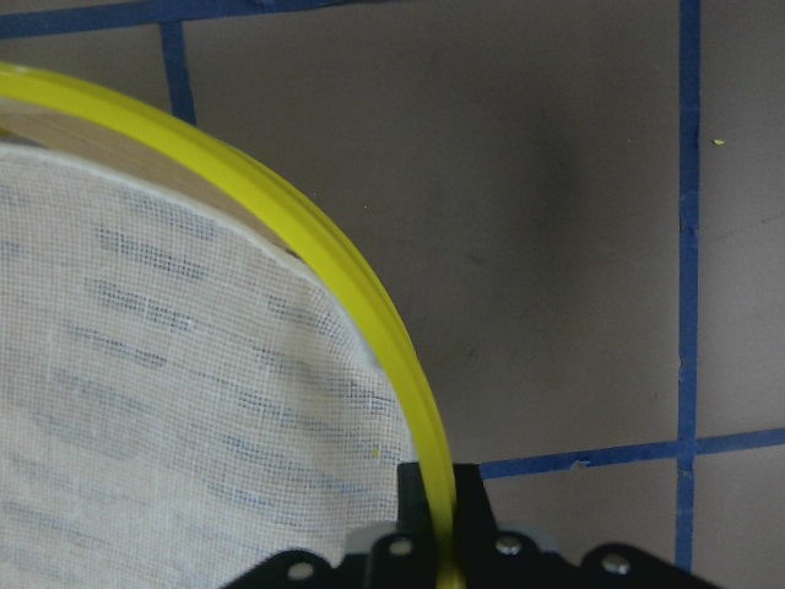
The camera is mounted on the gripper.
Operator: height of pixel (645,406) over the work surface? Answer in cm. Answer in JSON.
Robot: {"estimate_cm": 0.0}
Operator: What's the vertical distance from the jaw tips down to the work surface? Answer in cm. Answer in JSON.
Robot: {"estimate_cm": 13.1}
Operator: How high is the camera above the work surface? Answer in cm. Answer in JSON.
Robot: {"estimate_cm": 27.5}
